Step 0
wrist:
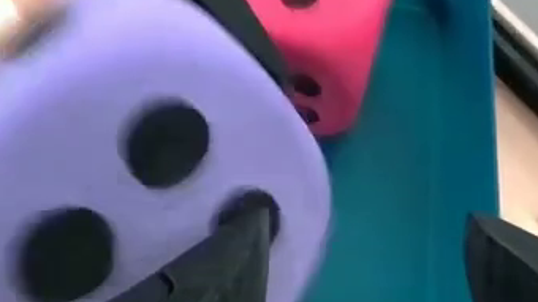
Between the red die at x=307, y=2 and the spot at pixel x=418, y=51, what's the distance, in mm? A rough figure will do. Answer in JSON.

{"value_mm": 117}

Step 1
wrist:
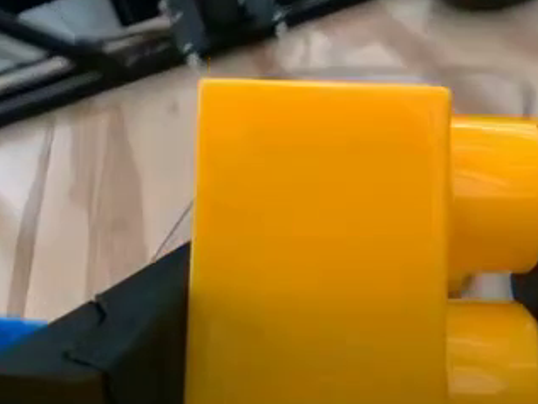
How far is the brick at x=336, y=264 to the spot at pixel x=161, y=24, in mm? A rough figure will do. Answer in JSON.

{"value_mm": 755}

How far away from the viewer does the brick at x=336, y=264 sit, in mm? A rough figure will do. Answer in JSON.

{"value_mm": 77}

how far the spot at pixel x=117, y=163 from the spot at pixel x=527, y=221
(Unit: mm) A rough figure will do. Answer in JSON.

{"value_mm": 479}

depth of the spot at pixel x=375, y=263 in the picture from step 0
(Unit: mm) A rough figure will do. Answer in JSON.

{"value_mm": 260}

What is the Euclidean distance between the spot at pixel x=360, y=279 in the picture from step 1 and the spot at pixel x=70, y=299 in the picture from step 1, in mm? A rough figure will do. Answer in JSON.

{"value_mm": 363}

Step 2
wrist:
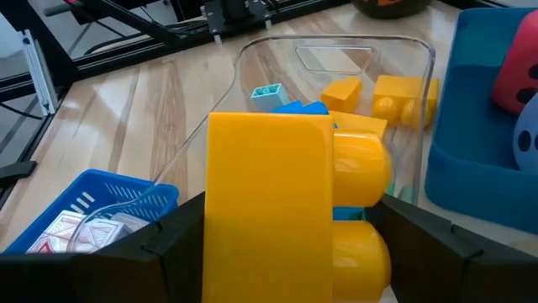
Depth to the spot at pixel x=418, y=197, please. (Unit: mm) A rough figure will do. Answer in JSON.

{"value_mm": 241}

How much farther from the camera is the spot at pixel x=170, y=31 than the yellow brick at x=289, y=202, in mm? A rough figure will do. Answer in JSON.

{"value_mm": 488}

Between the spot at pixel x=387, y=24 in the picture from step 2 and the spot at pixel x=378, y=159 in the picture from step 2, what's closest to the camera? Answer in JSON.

{"value": "spot at pixel x=378, y=159 in the picture from step 2"}

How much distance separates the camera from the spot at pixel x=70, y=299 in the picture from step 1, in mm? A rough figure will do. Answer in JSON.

{"value_mm": 403}

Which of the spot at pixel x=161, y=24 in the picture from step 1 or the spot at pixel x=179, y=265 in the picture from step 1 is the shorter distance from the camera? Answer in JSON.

{"value": "spot at pixel x=179, y=265 in the picture from step 1"}

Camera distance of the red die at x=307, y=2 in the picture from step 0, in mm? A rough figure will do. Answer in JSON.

{"value_mm": 232}

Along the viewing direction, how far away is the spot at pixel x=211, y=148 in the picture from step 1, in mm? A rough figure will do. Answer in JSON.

{"value_mm": 80}

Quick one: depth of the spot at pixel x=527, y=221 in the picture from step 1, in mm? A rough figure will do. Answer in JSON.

{"value_mm": 80}

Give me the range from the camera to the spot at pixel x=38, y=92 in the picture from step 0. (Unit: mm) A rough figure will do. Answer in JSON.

{"value_mm": 89}

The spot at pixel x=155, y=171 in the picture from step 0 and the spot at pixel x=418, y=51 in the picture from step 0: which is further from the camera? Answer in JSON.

{"value": "spot at pixel x=418, y=51 in the picture from step 0"}

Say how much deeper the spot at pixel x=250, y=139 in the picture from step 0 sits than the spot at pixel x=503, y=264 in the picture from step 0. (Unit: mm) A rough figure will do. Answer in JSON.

{"value_mm": 20}

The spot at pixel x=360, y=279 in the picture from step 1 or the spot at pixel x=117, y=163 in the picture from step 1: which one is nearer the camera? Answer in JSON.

{"value": "spot at pixel x=360, y=279 in the picture from step 1"}

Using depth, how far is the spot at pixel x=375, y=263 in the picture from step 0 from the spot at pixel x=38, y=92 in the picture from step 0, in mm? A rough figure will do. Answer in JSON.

{"value_mm": 207}

